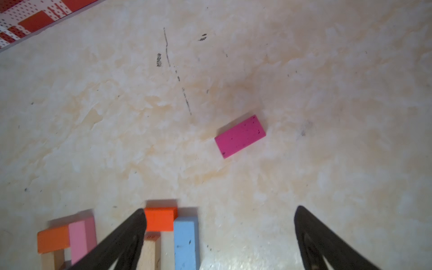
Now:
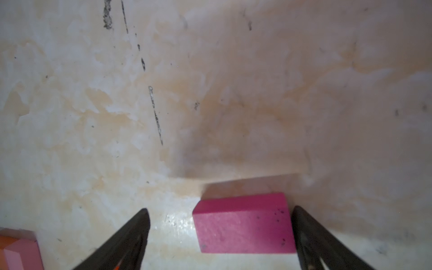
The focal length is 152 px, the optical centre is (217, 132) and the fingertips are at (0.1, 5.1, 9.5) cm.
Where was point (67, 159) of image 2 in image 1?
[128, 141]
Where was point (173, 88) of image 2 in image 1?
[195, 86]
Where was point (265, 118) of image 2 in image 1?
[240, 89]
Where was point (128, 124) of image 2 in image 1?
[170, 109]
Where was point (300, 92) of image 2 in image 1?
[251, 76]
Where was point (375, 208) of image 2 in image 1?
[293, 115]
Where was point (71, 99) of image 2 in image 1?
[134, 104]
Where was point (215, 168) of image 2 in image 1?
[221, 118]
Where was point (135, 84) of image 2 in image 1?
[174, 88]
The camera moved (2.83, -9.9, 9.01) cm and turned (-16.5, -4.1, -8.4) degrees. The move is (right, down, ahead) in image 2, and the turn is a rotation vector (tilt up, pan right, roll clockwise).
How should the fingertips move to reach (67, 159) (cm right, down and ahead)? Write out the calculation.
Match in image 1: (128, 141)
Lens distortion: small
Corrected for the turn = (128, 141) rotated by (16.5, 4.1, 8.4) degrees = (142, 85)
Shift in x = 142 − 67 = 75 px
Pixels from centre = 142 − 217 = -75 px
Depth = (focal length × move right − pixels from centre × move ahead) / shift = (152 × 2.83 − (-75) × 9.01) / 75 = (430.16 − (-675.75)) / 75 = 1105.91 / 75 = 14.7 cm
Right of the camera ≈ -14.6 cm
Down from the camera ≈ 2.5 cm
Offset = (right, down, depth) − fingertips = (-14.6, 2.5, 14.7) − (0.1, 5.1, 9.5) = (-14.7, -2.6, 5.2) cm
If I closed now, would that point be between the fingertips? no
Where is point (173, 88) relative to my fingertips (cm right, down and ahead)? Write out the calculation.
Match in image 1: (195, 86)
Lens distortion: small, but non-square pixels can throw off triangulation
Depth ≈ 10.9 cm
Right of the camera ≈ -3.2 cm
Down from the camera ≈ -2.9 cm
Offset = (right, down, depth) − fingertips = (-3.2, -2.9, 10.9) − (0.1, 5.1, 9.5) = (-3.3, -8.0, 1.4) cm
If I closed now, would that point be between the fingertips? no
